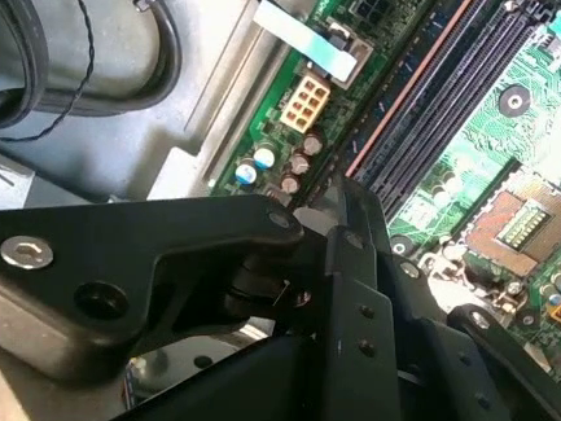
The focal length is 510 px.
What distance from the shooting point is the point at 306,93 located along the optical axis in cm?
18.2

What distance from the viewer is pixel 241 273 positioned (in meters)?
0.107

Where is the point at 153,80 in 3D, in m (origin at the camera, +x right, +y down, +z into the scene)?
(-0.048, -0.050, 0.204)

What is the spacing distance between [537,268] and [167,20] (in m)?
0.180

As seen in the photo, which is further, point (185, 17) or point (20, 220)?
point (185, 17)

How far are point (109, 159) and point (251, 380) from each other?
0.169 metres

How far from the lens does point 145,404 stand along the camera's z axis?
0.220 feet

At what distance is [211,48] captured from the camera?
0.199 m

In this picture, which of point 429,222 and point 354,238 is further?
point 429,222

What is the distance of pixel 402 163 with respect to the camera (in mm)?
193

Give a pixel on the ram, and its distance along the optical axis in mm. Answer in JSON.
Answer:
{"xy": [404, 70], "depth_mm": 162}

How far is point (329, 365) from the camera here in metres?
0.073

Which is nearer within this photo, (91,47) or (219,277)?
(219,277)

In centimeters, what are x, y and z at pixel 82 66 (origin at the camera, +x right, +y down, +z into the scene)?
(-7.6, -5.6, 20.7)

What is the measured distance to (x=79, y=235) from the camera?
8.1cm

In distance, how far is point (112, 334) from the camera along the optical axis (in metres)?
0.067

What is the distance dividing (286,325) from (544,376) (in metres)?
0.054

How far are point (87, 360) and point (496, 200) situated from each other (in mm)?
176
